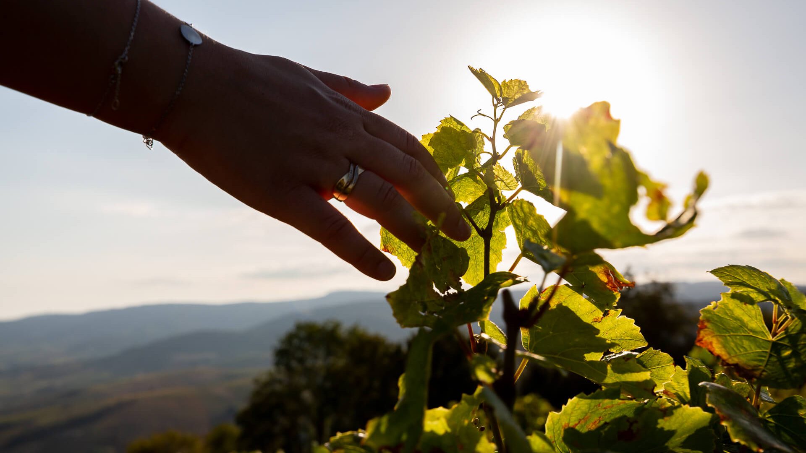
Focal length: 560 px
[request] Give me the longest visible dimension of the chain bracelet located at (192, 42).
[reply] around 2.6 inches
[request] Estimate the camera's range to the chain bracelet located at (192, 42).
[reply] around 11.2 inches
